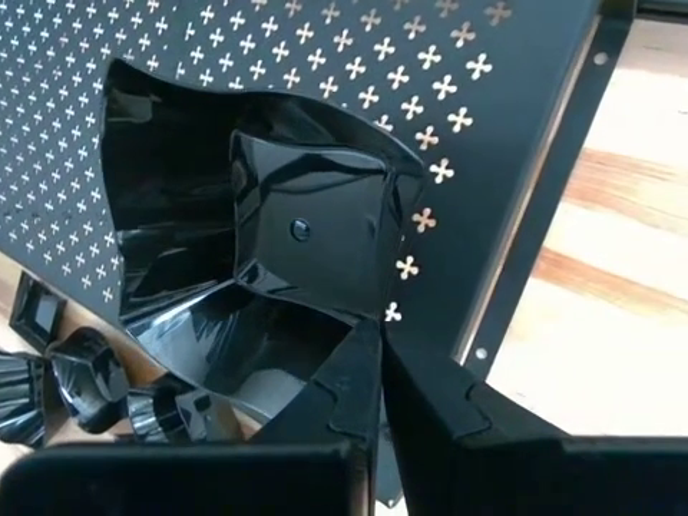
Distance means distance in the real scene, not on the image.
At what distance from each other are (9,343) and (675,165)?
0.591 meters

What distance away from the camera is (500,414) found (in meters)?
0.063

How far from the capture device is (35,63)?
9.10 inches

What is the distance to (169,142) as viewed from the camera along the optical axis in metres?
0.126

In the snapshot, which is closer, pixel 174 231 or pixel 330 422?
pixel 330 422

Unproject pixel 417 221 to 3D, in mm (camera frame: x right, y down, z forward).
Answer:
(23, -11, 145)

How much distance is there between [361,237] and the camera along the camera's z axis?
0.417 feet

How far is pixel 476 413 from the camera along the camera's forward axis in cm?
6.3

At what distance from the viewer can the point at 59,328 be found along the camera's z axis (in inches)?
17.34

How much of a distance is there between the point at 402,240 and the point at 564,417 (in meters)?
0.172

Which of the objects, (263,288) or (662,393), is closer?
(263,288)

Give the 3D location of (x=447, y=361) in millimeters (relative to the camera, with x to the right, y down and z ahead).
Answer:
(18, 18, 82)

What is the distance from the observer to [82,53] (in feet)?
0.705

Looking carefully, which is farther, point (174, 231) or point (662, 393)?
point (662, 393)

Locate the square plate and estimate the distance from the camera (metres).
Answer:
(303,228), 0.132 metres

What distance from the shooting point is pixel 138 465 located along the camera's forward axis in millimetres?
34

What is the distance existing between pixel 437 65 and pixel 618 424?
209mm

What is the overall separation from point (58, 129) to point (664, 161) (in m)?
0.297
